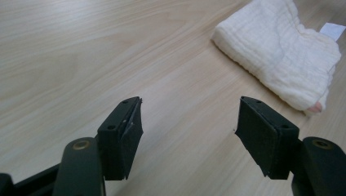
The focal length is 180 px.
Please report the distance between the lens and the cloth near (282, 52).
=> About 8.1 inches.
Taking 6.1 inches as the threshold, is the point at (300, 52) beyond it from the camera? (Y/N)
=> Y.
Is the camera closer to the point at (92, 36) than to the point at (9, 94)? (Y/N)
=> N.
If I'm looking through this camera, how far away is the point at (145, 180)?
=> About 5.2 inches.
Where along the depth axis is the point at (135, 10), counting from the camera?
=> About 8.3 inches.
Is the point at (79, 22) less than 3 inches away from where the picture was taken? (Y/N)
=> N.
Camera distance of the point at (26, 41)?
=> About 6.2 inches.
